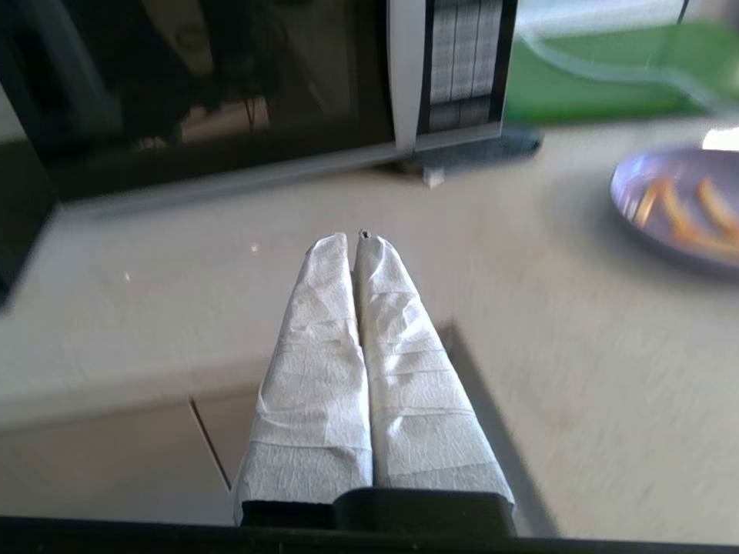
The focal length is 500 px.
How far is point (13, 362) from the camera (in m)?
0.413
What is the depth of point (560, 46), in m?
0.754
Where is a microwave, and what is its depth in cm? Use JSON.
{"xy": [215, 95], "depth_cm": 47.1}
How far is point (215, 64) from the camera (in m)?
0.455
